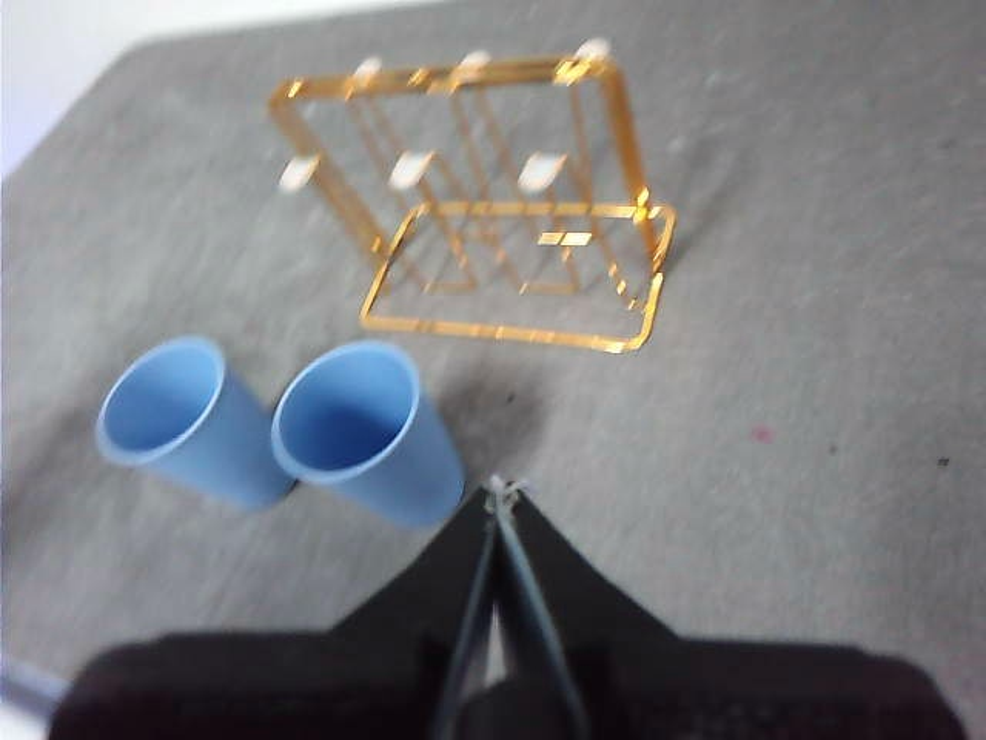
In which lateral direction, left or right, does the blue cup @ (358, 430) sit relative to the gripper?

Left.

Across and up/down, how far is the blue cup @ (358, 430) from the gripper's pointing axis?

Left: 0.090 m, then down: 0.119 m.

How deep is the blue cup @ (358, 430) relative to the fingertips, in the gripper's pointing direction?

Approximately 0.271 m.

